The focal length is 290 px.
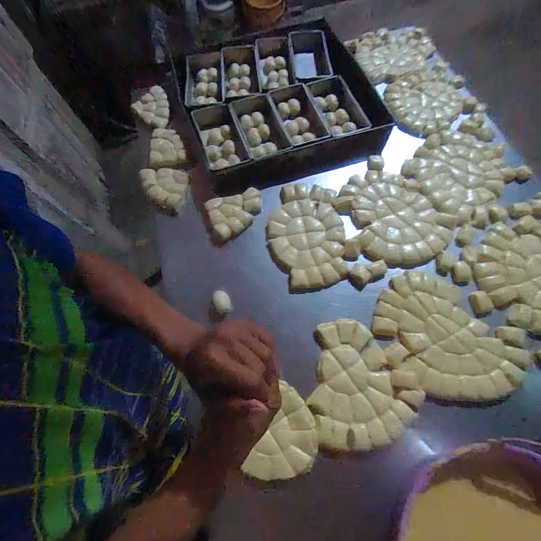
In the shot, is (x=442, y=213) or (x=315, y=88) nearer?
(x=442, y=213)

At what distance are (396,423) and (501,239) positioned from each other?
1.416 feet

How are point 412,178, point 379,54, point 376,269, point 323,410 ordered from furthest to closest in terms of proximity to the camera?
point 379,54 > point 412,178 > point 376,269 > point 323,410

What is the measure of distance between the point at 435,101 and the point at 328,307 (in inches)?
24.24

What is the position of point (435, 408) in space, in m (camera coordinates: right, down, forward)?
(0.288, 0.240, 0.497)

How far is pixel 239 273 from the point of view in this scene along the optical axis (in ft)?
2.007

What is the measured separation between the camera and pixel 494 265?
0.566m

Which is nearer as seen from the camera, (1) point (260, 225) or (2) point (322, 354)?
(2) point (322, 354)

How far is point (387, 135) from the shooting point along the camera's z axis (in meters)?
0.664

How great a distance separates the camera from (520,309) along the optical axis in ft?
1.761

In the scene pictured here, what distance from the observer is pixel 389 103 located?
0.733 meters

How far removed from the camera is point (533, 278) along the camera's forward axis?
0.554 metres

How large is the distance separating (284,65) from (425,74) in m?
0.374

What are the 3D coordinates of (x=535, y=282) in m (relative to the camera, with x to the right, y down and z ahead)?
(0.513, 0.024, 0.552)

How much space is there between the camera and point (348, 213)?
0.627 meters

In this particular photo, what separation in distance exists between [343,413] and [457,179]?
0.560 m

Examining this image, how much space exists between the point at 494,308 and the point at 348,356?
29.8cm

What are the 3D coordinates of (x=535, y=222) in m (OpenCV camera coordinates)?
(0.555, -0.100, 0.597)

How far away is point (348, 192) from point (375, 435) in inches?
18.90

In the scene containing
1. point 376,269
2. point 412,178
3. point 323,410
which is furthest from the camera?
point 412,178

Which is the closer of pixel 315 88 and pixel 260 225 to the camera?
pixel 260 225

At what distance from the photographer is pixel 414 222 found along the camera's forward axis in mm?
614

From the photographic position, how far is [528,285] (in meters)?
0.550
